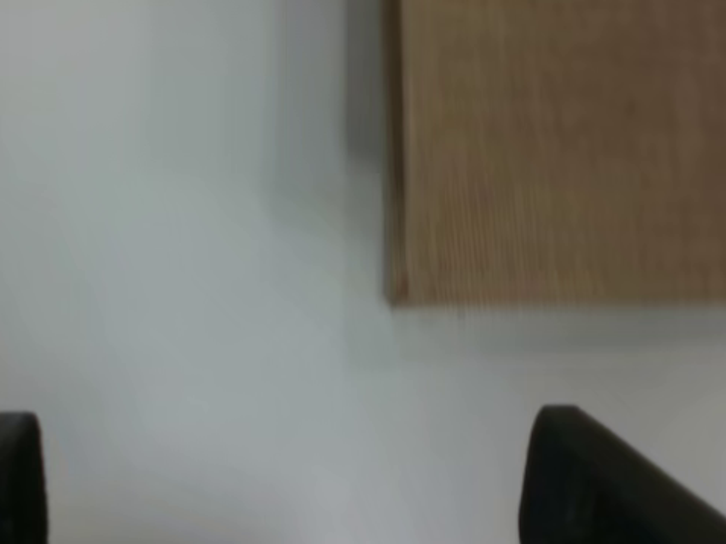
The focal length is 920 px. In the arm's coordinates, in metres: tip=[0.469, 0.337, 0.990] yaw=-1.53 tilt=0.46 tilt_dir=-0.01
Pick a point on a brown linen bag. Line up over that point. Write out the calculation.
Brown linen bag: at (555, 94)
Going straight down, the gripper lands at: (252, 356)
Offset right in the image ~ 0.115 m
Offset up in the image ~ 0.100 m
Image right, in the arm's axes = (cos(yaw), sin(yaw)) = (cos(-1.53), sin(-1.53)) = (0.041, -0.999)
Image up, in the arm's axes = (-sin(yaw), cos(yaw)) = (0.999, 0.041)
Move = offset right * image right + offset up * image up = 0.115 * (0.041, -0.999) + 0.100 * (0.999, 0.041) = (0.105, -0.111) m
Target = tip + move = (0.469, 0.337) + (0.105, -0.111) = (0.574, 0.226) m
Distance to move = sqrt(0.105**2 + (-0.111)**2) = 0.153 m
Lined up before moving (within 0.02 m)? 0.153 >= 0.02, so no
